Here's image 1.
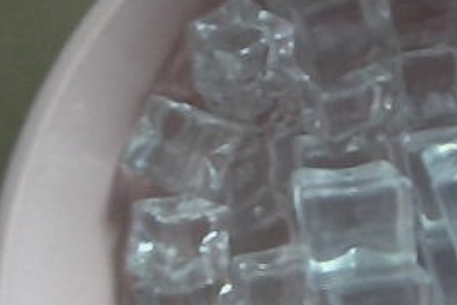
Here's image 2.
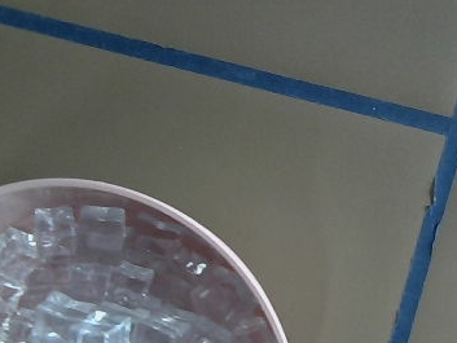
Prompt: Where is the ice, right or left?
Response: left

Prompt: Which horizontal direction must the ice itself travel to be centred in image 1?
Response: left

